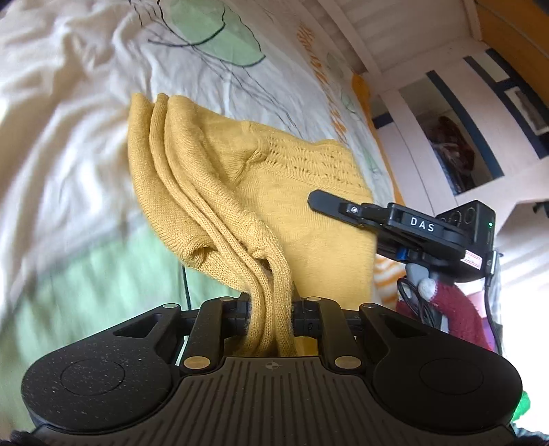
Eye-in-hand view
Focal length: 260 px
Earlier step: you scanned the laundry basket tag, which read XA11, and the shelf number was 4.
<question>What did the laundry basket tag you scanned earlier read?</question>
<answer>The laundry basket tag read XA11.</answer>
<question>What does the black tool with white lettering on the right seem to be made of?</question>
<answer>It seems to be made of hard black plastic or a carbon-like composite.</answer>
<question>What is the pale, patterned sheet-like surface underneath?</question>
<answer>The yellow cloth</answer>
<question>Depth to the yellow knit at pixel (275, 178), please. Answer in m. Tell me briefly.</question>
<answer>About 0.204 metres.</answer>
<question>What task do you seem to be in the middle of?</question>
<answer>Handling or folding a cloth item</answer>
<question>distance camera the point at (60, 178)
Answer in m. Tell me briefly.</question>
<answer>Approximately 0.109 metres.</answer>
